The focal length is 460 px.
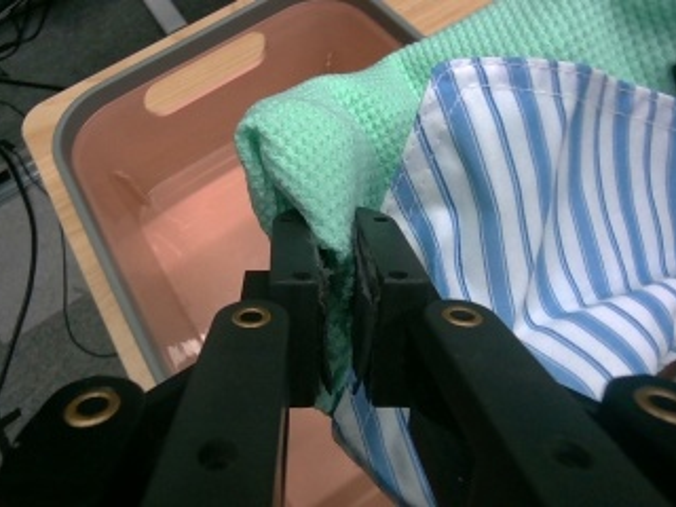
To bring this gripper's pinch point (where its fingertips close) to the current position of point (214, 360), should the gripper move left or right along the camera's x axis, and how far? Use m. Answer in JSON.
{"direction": "left", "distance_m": 0.018}

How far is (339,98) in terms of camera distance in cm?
11.2

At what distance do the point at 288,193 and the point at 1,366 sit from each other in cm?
108.3

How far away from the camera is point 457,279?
0.335 ft

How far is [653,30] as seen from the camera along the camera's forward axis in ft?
0.376

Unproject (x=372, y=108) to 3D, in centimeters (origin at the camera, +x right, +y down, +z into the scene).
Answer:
(0.8, -3.5, 11.1)

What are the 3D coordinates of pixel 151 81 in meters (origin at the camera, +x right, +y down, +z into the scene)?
(-0.108, -0.099, 0.253)

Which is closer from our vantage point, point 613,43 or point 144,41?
point 613,43

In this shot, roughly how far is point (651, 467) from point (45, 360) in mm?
1079

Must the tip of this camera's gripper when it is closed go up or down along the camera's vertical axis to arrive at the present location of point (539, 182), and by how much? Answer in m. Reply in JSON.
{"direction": "up", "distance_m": 0.023}

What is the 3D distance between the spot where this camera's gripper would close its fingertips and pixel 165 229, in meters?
0.215

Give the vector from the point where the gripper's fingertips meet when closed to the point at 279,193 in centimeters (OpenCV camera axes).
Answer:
(-1.4, -2.0, -0.7)

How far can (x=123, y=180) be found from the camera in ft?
0.907

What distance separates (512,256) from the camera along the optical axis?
0.104 metres

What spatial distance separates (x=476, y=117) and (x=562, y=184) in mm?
34

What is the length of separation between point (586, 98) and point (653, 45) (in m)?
0.022

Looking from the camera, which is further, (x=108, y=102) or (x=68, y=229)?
(x=68, y=229)

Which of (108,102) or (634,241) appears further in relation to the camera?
(108,102)

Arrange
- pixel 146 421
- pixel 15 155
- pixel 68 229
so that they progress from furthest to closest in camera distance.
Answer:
pixel 15 155, pixel 68 229, pixel 146 421

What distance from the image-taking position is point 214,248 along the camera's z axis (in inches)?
11.33

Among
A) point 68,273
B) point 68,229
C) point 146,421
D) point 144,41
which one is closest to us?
point 146,421

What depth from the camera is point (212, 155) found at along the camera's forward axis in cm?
31.5

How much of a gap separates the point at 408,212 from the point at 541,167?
0.033 m

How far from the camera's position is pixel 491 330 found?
7.1 centimetres

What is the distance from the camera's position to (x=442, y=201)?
0.344ft

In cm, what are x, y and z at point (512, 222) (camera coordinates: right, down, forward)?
(3.8, -0.7, 10.4)

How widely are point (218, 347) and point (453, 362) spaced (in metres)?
0.033
